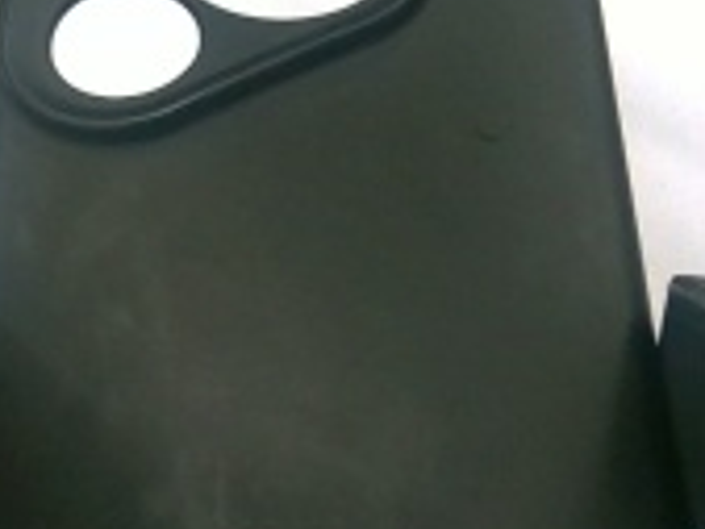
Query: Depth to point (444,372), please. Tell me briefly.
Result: Roughly 84 millimeters from the viewpoint.
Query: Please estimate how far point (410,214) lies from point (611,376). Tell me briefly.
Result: Roughly 24 millimeters.
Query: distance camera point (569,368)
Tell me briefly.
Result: Approximately 86 millimeters.
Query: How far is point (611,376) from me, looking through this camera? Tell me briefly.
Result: About 86 millimeters.
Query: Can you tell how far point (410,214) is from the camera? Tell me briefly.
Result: Approximately 91 millimeters.
